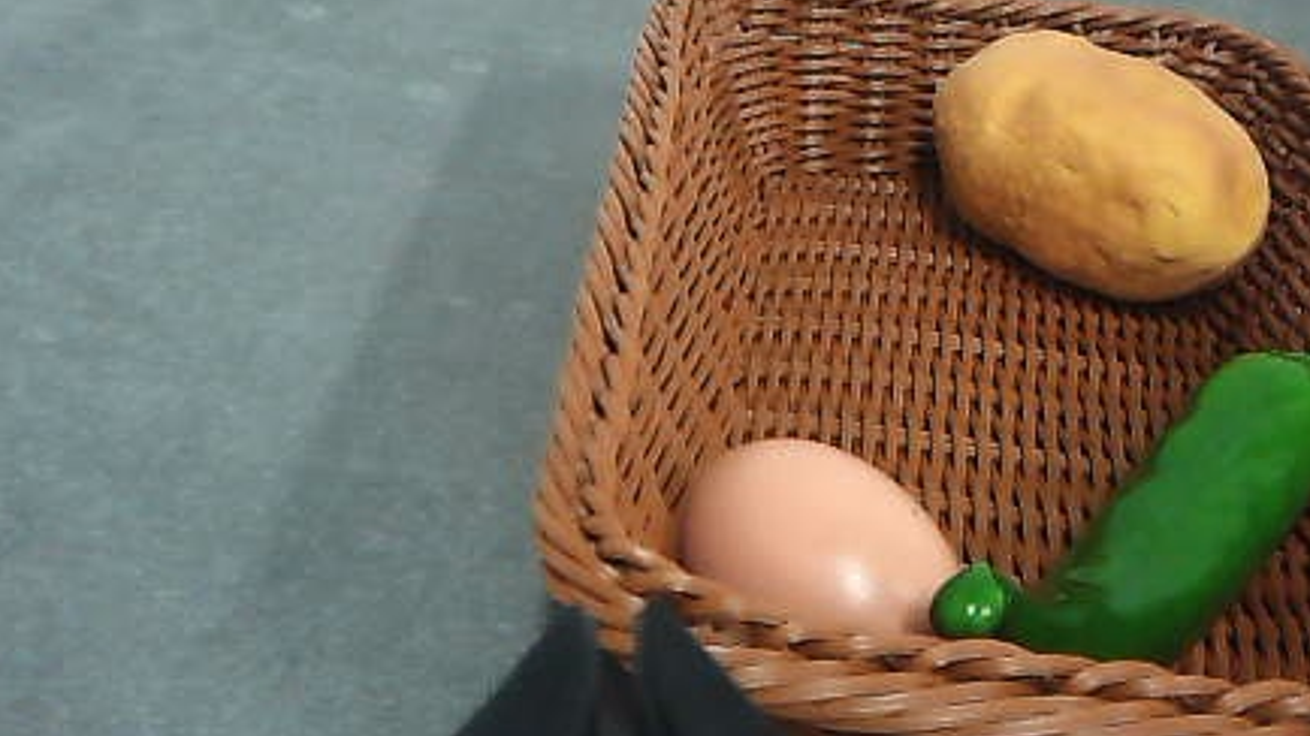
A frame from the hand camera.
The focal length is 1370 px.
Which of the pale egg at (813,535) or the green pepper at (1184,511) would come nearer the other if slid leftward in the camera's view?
The green pepper.
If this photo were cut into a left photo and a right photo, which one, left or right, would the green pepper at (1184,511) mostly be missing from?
Left.
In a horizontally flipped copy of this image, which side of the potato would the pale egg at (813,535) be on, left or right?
Right.
